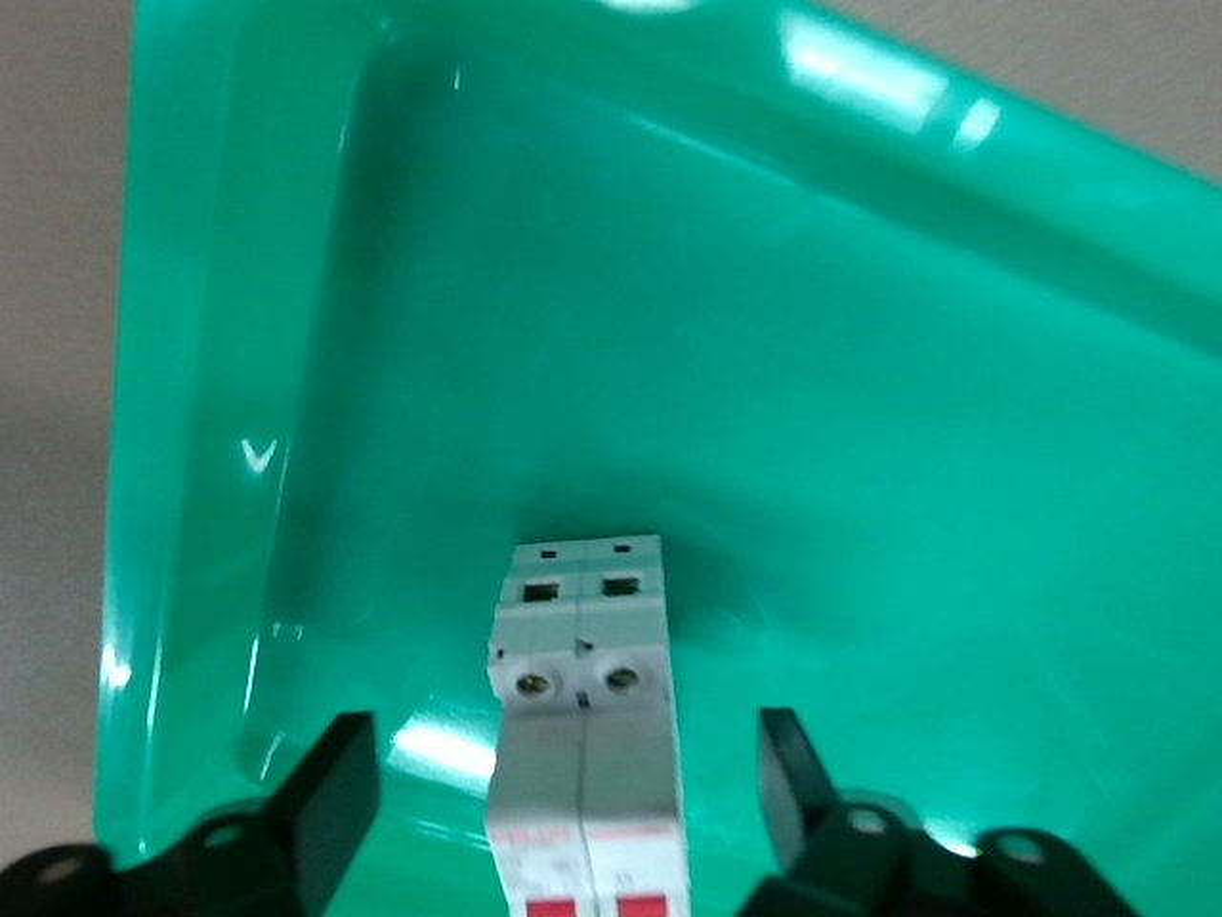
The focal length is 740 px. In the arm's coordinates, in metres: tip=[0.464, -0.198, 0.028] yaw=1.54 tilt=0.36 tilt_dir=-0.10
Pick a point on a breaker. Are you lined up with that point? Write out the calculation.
Breaker: pixel (577, 767)
Going straight down, the gripper lands at: (567, 730)
Error right in the picture: about 0.004 m
Error up in the picture: about 0.017 m (measured in the arm's xy plane; from this camera angle, the point appears below the landing spot)
Picture right, in the arm's axes = (cos(yaw), sin(yaw)) = (cos(1.54), sin(1.54)) = (0.031, 1.000)
Picture up, in the arm's axes = (-sin(yaw), cos(yaw)) = (-1.000, 0.031)
Move = error right * picture right + error up * picture up = 0.004 * (0.031, 1.000) + 0.017 * (-1.000, 0.031) = (-0.017, 0.005) m
Target = tip + move = (0.464, -0.198) + (-0.017, 0.005) = (0.447, -0.193) m
Distance to move = sqrt((-0.017)^2 + 0.005^2) = 0.018 m
Lined up (within 0.02 m)? 0.018 < 0.02, so yes
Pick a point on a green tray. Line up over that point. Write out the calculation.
Green tray: pixel (764, 381)
Going straight down, the gripper lands at: (567, 730)
Error right in the picture: about 0.043 m
Error up in the picture: about 0.070 m
Picture right, in the arm's axes = (cos(yaw), sin(yaw)) = (cos(1.54), sin(1.54)) = (0.031, 1.000)
Picture up, in the arm's axes = (-sin(yaw), cos(yaw)) = (-1.000, 0.031)
Move = error right * picture right + error up * picture up = 0.043 * (0.031, 1.000) + 0.070 * (-1.000, 0.031) = (-0.069, 0.045) m
Target = tip + move = (0.464, -0.198) + (-0.069, 0.045) = (0.395, -0.153) m
Distance to move = sqrt((-0.069)^2 + 0.045^2) = 0.082 m
Lined up before the move (within 0.02 m)? 0.082 >= 0.02, so no
